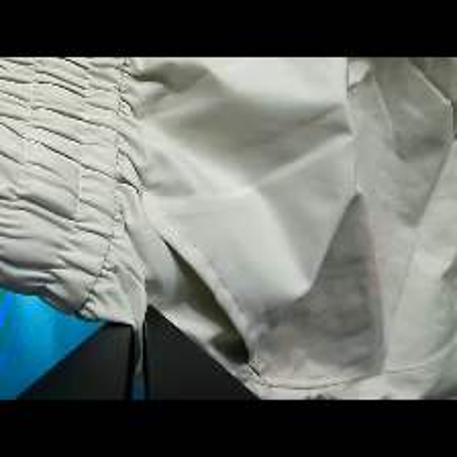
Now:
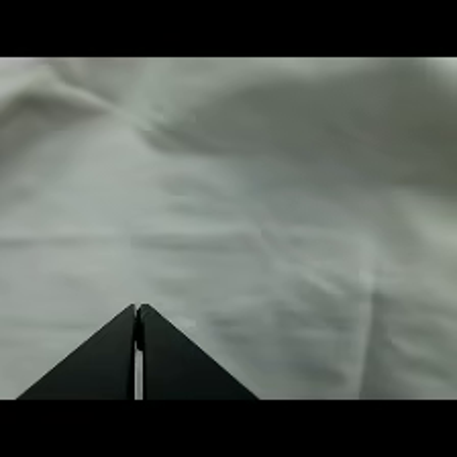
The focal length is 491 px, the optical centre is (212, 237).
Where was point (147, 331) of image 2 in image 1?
on the gripper
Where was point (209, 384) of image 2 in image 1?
on the gripper
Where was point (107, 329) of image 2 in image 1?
on the gripper
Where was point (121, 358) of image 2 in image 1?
on the gripper
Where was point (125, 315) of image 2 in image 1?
on the gripper
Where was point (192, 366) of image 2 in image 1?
on the gripper
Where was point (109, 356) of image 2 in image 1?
on the gripper
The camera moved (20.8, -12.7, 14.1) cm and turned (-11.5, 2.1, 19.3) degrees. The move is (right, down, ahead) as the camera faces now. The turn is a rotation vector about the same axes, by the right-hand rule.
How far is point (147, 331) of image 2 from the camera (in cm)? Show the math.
Match in image 1: it moves with the camera, so can't triangulate
Depth by eye ≈ 13.7 cm
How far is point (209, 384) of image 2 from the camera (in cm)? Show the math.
Match in image 1: it moves with the camera, so can't triangulate
Depth by eye ≈ 10.5 cm
